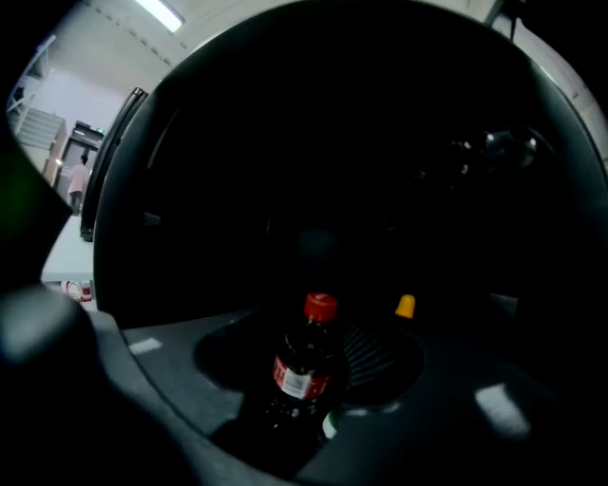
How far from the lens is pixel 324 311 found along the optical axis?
0.111m

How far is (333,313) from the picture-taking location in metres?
0.117

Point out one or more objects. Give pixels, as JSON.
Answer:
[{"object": "red-capped cola bottle", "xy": [307, 365]}]
